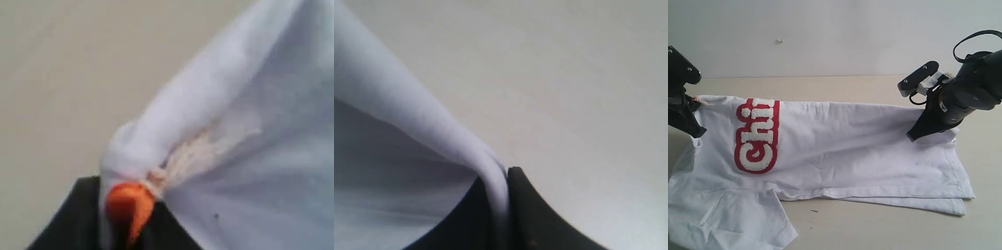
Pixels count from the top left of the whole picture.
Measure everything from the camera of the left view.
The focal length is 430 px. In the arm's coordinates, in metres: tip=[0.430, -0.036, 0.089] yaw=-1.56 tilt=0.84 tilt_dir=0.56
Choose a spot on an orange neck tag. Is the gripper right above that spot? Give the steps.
Orange neck tag: pixel (128, 205)
Going straight down, the gripper lands at: (218, 222)
Gap right in the image ≈ 0.017 m, ignoring height (the point only appears left of the landing spot because of the viewpoint)
Gap up in the image ≈ -0.001 m
Image right, in the arm's axes = (cos(yaw), sin(yaw)) = (cos(-1.56), sin(-1.56)) = (0.011, -1.000)
Image up, in the arm's axes = (-sin(yaw), cos(yaw)) = (1.000, 0.011)
Move = gap right * image right + gap up * image up = 0.017 * (0.011, -1.000) + (-0.001) * (1.000, 0.011) = (-0.001, -0.017) m
New position = tip + move = (0.430, -0.036) + (-0.001, -0.017) = (0.429, -0.053) m
Distance to move = sqrt((-0.001)^2 + (-0.017)^2) = 0.017 m
Lined up (within 0.02 m)? 0.017 < 0.02, so yes
